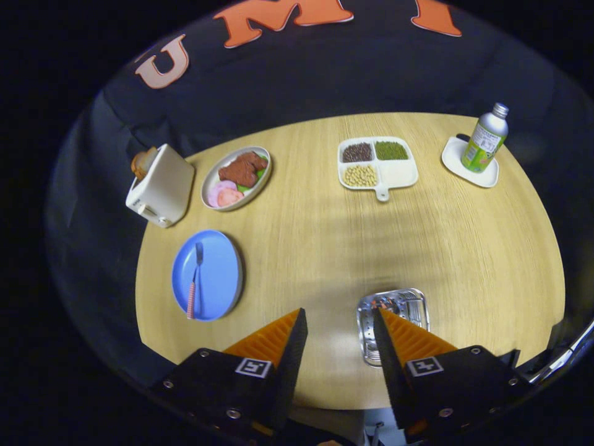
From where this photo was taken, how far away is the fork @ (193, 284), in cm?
34.8 centimeters
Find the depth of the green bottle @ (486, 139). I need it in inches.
7.5 inches
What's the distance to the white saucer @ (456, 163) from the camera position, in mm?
296 millimeters
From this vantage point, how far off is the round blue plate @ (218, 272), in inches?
14.5 inches
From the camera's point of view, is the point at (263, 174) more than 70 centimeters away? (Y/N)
N
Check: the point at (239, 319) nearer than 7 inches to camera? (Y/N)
N
